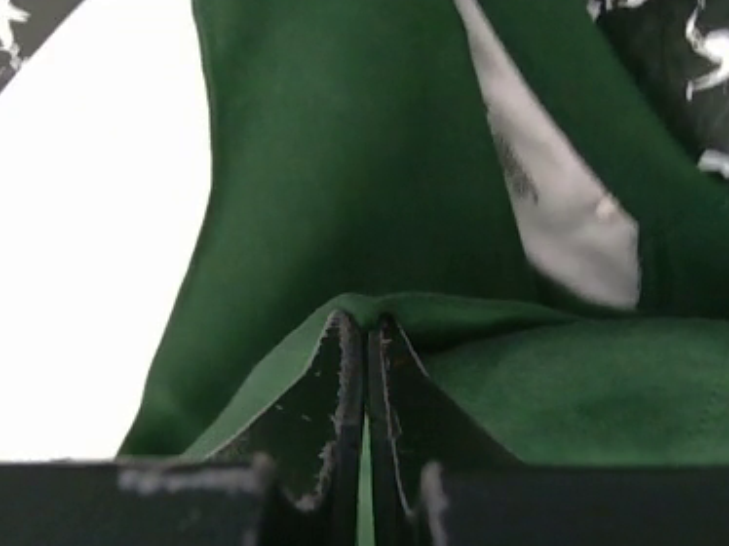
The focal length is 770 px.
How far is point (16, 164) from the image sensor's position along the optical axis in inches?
10.93

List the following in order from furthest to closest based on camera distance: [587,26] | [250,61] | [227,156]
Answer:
[227,156] → [250,61] → [587,26]

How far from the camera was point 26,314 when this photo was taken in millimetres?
327

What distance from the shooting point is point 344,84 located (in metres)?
0.20

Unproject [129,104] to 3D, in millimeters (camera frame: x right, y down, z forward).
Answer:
(-76, -55, 245)

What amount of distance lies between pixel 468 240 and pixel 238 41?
0.281 feet

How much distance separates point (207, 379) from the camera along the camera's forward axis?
294 mm

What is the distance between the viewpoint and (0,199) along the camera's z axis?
292 mm

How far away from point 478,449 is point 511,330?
4.54 inches

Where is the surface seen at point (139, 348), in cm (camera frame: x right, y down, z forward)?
(-9.1, 3.0, 31.2)

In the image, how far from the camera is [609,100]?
18.9 centimetres

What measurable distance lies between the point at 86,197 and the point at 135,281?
3.7cm

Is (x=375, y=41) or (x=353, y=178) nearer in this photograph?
(x=375, y=41)

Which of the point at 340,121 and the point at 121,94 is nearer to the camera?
the point at 340,121

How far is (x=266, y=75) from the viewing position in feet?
0.69

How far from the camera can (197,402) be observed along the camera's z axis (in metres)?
0.30

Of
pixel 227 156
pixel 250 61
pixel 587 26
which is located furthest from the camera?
pixel 227 156

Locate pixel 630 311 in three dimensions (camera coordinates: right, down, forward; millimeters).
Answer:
(78, 11, 224)

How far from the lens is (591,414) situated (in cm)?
19.0

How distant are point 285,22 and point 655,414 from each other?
138 mm

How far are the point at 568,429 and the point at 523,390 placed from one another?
1.6 cm

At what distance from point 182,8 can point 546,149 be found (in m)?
0.11

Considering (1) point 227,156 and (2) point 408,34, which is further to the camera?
(1) point 227,156
